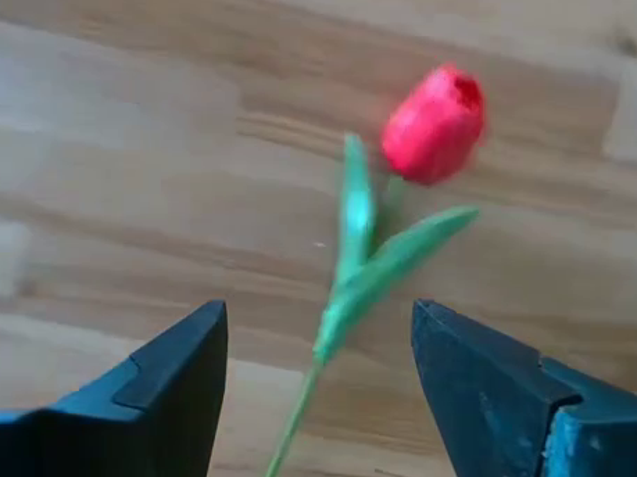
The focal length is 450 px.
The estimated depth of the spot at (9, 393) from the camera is 21.0cm.
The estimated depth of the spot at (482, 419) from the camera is 7.8cm.
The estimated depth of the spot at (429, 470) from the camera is 23.5cm.
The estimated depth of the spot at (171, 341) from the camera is 7.7cm.
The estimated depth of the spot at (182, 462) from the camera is 6.9cm.
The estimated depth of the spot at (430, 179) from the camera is 19.1cm.
